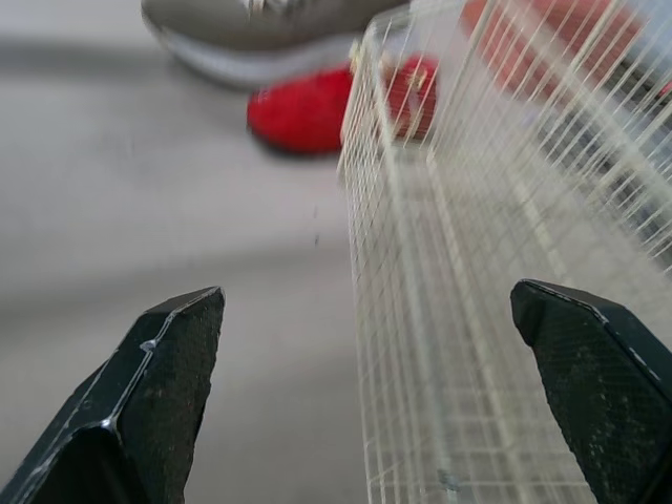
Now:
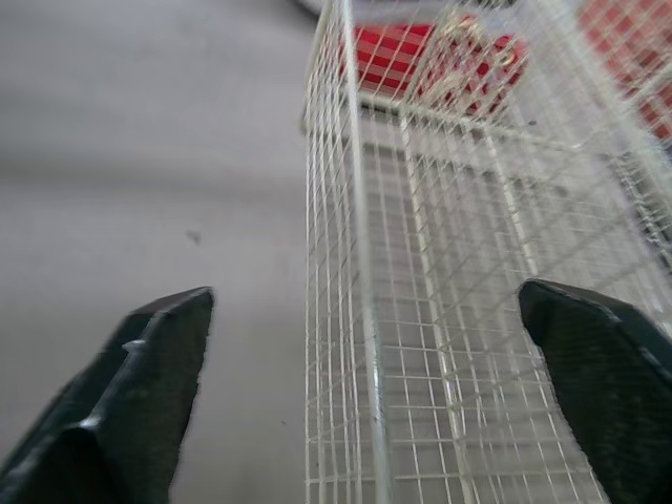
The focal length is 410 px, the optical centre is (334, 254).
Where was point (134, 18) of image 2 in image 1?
[61, 141]
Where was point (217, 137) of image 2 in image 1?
[180, 235]
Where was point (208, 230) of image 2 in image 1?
hidden
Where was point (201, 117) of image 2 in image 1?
[157, 220]
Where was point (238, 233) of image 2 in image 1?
[231, 326]
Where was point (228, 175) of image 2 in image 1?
[202, 271]
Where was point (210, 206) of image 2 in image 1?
hidden
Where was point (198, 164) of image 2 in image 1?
[170, 268]
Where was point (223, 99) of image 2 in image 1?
[173, 196]
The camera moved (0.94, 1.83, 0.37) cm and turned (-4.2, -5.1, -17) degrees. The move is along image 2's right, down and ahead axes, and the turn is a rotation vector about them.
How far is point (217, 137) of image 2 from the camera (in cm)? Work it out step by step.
In image 1: (180, 235)
Lens distortion: small
Corrected for the turn = (180, 235) rotated by (4.2, 5.1, 17) degrees = (235, 168)
Parallax in y = 168 − 137 = 31 px
Pixels from centre = 168 − 254 = -86 px
Depth = (focal length × move down − pixels from centre × move ahead) ÷ parallax = (410 × 1.83 − (-86) × 0.37) ÷ 31 = (750.3 − (-31.82)) ÷ 31 = 782.12 ÷ 31 = 25.2 cm
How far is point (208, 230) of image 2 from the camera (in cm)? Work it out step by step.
In image 1: hidden, so can't triangulate
Depth ≈ 21.1 cm
